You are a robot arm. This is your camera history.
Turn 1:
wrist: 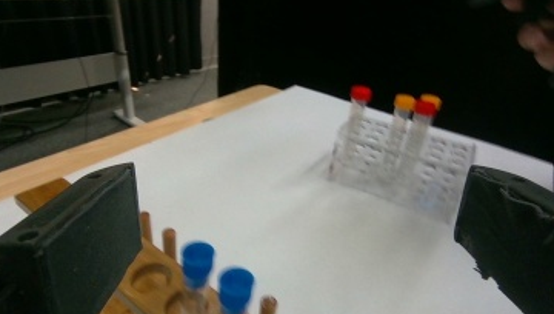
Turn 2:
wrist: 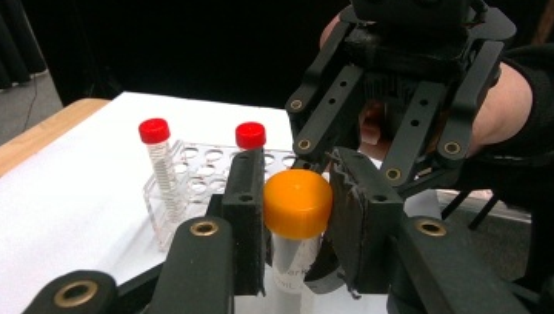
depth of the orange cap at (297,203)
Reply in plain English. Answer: Looks like 8.7 cm.
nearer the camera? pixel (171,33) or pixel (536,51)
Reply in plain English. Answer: Going with pixel (536,51).
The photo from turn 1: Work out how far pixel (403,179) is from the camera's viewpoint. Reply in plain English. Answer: Looks like 40.3 cm.
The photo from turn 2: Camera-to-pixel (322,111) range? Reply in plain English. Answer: I'd say 14.8 cm.
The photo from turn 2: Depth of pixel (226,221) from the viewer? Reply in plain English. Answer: I'd estimate 7.3 cm.
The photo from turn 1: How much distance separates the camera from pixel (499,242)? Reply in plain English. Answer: Estimated at 7.5 cm.
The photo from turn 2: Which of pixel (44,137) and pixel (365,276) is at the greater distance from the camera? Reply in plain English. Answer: Pixel (44,137) is further.
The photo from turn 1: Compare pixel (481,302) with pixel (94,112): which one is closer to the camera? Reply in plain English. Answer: Pixel (481,302), by the look of it.
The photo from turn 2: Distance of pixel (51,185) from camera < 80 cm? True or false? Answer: true
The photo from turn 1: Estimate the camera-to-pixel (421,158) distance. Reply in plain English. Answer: I'd estimate 38.3 cm.
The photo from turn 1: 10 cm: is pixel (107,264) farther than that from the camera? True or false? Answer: false
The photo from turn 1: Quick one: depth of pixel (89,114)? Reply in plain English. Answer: 195.5 cm, roughly.
